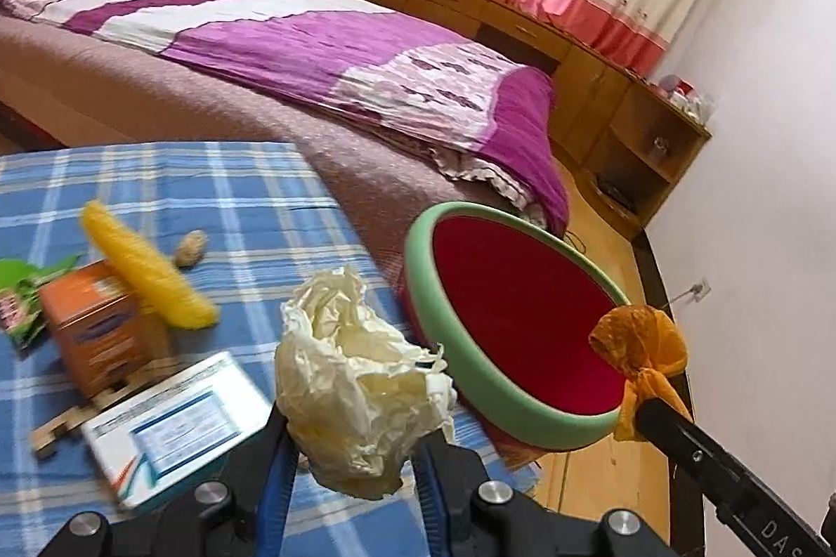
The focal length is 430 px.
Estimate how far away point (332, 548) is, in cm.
18.9
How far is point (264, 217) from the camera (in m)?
0.35
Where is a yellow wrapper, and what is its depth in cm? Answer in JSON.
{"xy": [147, 269], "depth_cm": 18.3}
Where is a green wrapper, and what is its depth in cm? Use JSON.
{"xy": [17, 297], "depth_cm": 20.9}
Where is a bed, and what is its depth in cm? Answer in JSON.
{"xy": [295, 48], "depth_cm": 78.7}
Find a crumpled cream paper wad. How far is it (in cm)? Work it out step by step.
Location: (358, 385)
Edge pixels: (283, 327), (412, 447)
Span in the image = sqrt((412 - 283)^2 + (447 - 327)^2) = 176 px
Real span: about 4.2 cm
Depth = focal length * real span / span in the image = 430 * 4.2 / 176 = 10.3 cm
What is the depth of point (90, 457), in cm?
17.6
